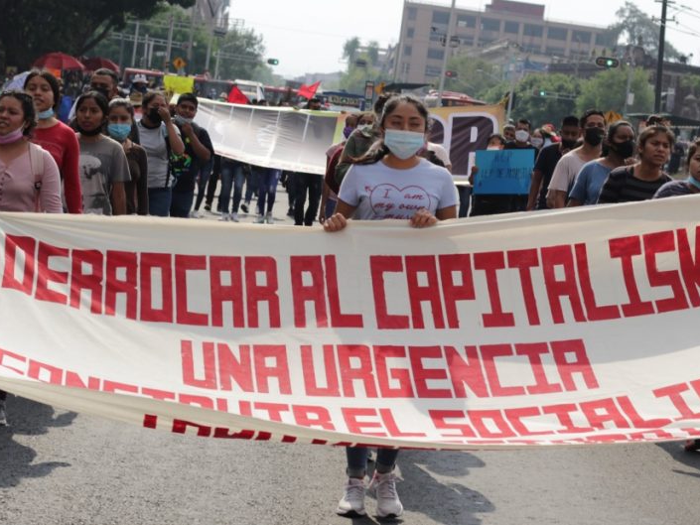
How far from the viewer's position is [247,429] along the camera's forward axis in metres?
4.89

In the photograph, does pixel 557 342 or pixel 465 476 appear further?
pixel 465 476

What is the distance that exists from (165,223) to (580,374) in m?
1.85

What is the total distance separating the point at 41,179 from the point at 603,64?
160 feet

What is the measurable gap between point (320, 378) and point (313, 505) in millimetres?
937

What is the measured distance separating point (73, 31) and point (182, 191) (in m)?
52.2

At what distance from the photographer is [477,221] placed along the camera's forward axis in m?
6.19

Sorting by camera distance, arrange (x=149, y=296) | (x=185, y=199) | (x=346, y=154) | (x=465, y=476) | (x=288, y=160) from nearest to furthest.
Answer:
(x=149, y=296), (x=465, y=476), (x=346, y=154), (x=185, y=199), (x=288, y=160)

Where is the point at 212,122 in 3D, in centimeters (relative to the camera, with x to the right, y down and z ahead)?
(-212, -217, 2196)

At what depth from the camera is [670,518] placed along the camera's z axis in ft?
21.1

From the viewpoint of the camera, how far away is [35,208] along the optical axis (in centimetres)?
725

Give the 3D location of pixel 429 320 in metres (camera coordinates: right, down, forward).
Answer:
(0.33, 0.24, 5.94)

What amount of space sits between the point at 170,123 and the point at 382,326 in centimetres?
550

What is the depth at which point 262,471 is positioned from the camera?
6.85 m

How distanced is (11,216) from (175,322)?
881 mm

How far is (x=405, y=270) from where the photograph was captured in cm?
607

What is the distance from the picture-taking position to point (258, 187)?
22072 mm

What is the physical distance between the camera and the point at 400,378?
5580mm

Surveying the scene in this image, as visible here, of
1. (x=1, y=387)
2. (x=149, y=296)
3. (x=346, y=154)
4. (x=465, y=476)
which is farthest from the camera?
(x=346, y=154)

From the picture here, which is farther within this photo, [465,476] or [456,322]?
[465,476]

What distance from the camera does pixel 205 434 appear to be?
4852mm

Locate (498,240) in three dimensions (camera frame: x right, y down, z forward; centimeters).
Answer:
(65, -10, 616)

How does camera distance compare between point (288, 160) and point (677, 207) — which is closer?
point (677, 207)
